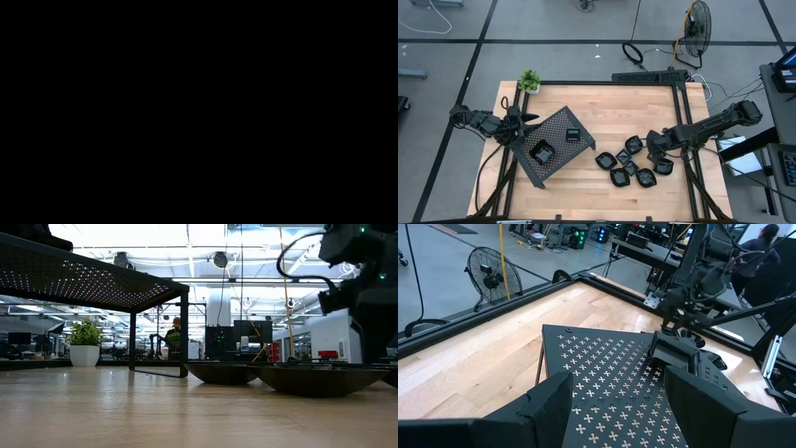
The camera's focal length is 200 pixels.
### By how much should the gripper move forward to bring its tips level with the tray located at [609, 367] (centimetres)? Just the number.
9.7

